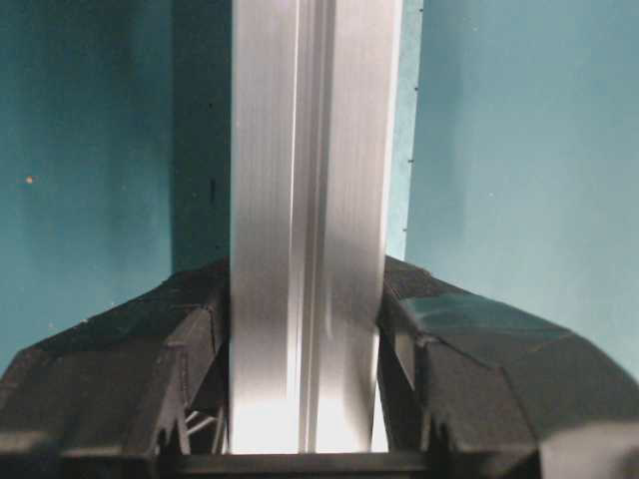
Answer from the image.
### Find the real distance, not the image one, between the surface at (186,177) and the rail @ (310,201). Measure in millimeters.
66 millimeters

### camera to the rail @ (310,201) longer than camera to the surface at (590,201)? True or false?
false

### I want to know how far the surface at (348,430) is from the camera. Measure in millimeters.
127 millimeters

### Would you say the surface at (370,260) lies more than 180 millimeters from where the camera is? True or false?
false

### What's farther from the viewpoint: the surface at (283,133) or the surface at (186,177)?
the surface at (186,177)

